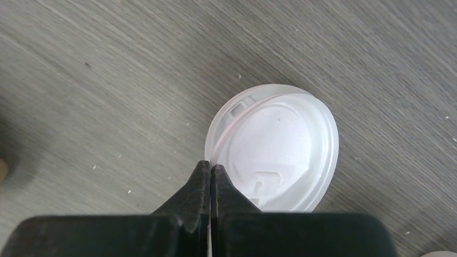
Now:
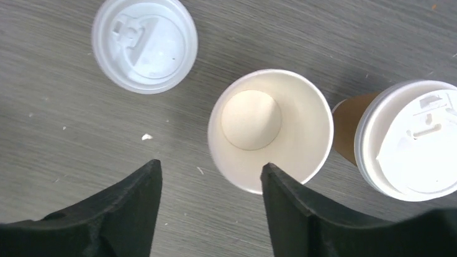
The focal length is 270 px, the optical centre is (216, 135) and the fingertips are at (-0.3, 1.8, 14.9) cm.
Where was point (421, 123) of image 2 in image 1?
out of view
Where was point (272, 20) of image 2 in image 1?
[410, 153]
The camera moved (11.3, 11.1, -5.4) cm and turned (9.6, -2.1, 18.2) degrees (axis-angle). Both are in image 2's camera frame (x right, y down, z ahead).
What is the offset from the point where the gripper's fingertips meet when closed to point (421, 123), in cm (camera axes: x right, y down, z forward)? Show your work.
Match in image 1: out of view, so can't triangulate
Estimated depth: about 17.8 cm
Right of the camera: about 13.7 cm
Down from the camera: about -0.8 cm
Offset = (right, down, depth) - fingertips = (13.7, -0.8, 17.8) - (-0.3, 1.8, 14.9) = (14.0, -2.6, 2.9) cm
If I closed now, would that point be between the fingertips? no
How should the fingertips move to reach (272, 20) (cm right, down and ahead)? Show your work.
Match in image 1: (410, 153)
Lens distortion: small
Corrected for the turn = (410, 153) rotated by (-9.6, 2.1, -18.2) degrees = (430, 134)
Shift in x = 430 - 272 = 158 px
Pixels from centre = 430 - 216 = 214 px
Depth = (focal length * move right - pixels from centre * move ahead) / shift = (270 * 11.3 - 214 * (-5.4)) / 158 = (3051 - (-1155.6)) / 158 = 4206.6 / 158 = 26.6 cm
Right of the camera = (x - centre x) * depth / focal length = (272 - 216) * 26.6 / 270 = 5.5 cm
Down from the camera = (y - centre y) * depth / focal length = (20 - 135) * 26.6 / 270 = -11.3 cm
Offset = (right, down, depth) - fingertips = (5.5, -11.3, 26.6) - (-0.3, 1.8, 14.9) = (5.8, -13.1, 11.7) cm
If I closed now, would that point be between the fingertips? no
